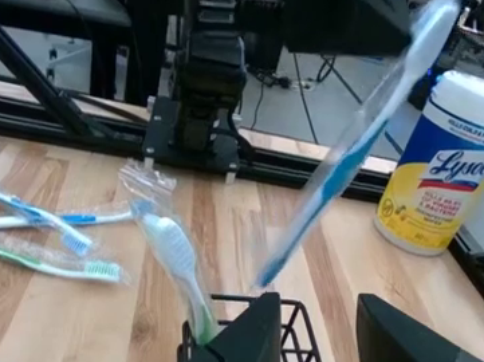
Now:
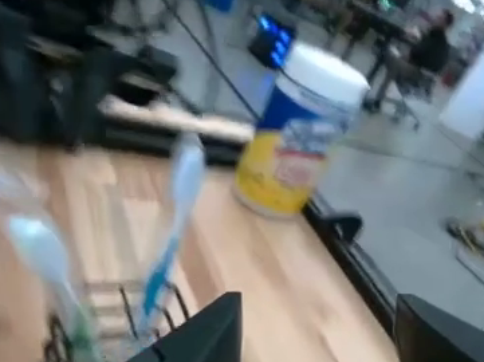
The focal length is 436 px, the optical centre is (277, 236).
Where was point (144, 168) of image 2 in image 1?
[288, 199]
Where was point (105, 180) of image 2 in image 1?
[251, 207]
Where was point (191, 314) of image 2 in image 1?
[321, 342]
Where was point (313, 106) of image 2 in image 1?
[464, 134]
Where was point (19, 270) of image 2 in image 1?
[169, 282]
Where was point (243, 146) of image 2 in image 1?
[387, 181]
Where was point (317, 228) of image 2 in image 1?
[465, 268]
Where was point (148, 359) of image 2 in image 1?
on the gripper
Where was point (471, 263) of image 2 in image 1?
out of view
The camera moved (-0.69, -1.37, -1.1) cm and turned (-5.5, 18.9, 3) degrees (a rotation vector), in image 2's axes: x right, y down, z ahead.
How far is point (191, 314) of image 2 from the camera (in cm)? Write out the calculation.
In image 1: (321, 342)
Lens distortion: small
Corrected for the turn = (321, 342) rotated by (5.5, -18.9, -3) degrees = (180, 301)
Parallax in y = 301 - 314 = -13 px
Pixels from centre = 301 - 236 = 65 px
Depth = (focal length * move down - pixels from centre * move ahead) / parallax = (436 * (-1.37) - 65 * (-1.1)) / (-13) = (-597.32 - (-71.5)) / (-13) = -525.82 / (-13) = 40.4 cm
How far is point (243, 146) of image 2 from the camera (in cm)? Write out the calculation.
In image 1: (387, 181)
Lens distortion: small
Corrected for the turn = (387, 181) rotated by (5.5, -18.9, -3) degrees = (237, 138)
Parallax in y = 138 - 146 = -8 px, too small to triangulate
Depth by eye: about 72.0 cm
